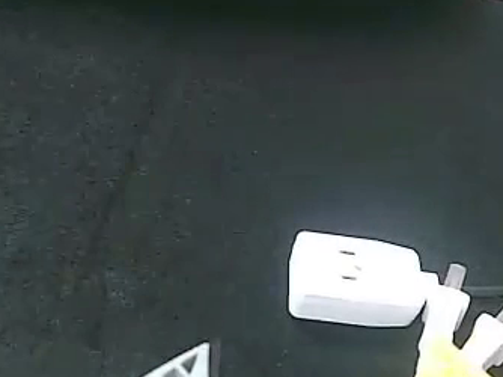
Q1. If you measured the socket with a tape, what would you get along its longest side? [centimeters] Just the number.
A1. 5.3

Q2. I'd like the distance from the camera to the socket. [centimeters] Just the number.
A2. 25.1

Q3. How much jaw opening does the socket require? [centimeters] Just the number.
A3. 3.3

